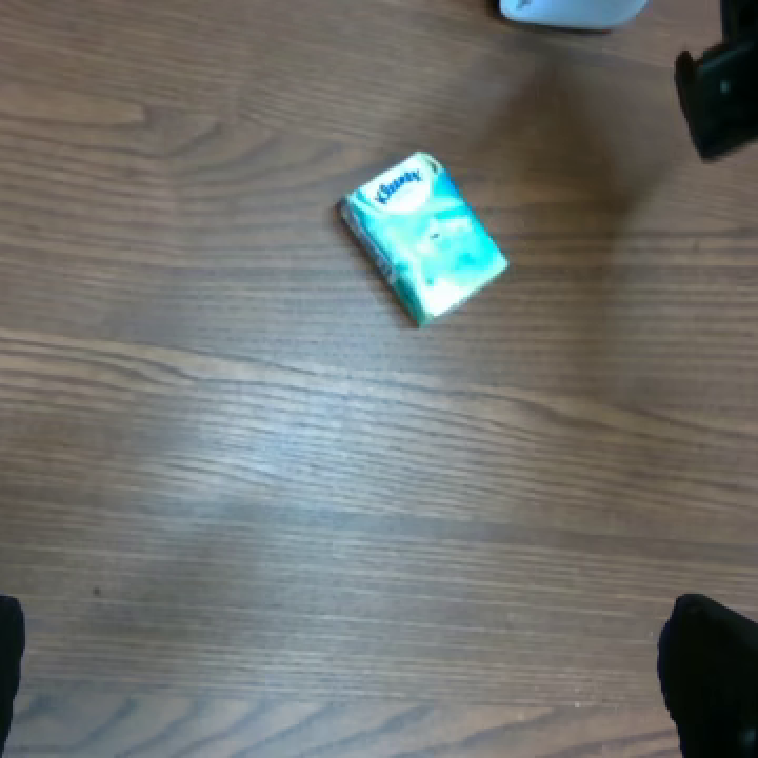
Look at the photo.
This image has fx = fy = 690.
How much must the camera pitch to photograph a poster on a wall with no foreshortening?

72°

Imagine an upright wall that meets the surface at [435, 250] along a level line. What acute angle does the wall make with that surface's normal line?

2°

